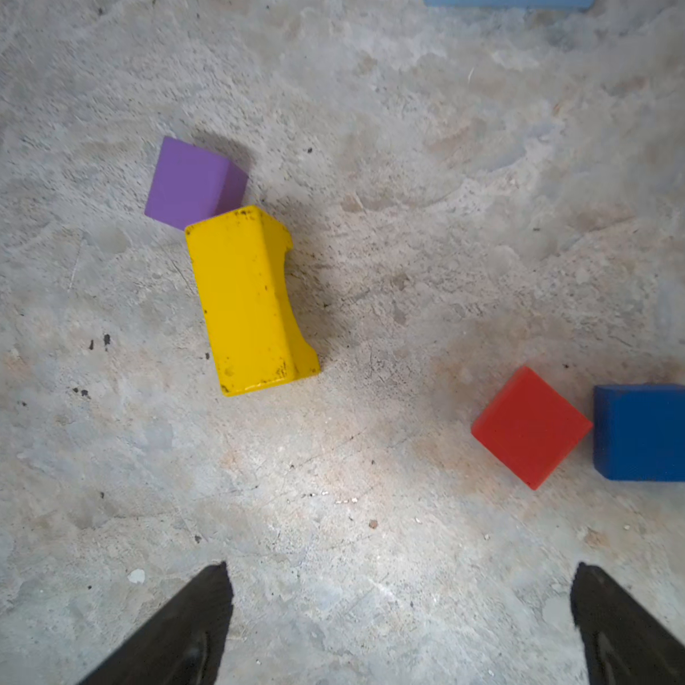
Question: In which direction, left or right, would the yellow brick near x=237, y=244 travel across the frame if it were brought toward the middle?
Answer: right

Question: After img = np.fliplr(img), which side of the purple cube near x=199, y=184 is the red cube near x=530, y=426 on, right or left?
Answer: left

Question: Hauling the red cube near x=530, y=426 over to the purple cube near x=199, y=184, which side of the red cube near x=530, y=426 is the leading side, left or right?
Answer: left

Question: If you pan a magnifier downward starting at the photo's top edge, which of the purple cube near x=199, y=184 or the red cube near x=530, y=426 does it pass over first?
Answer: the purple cube

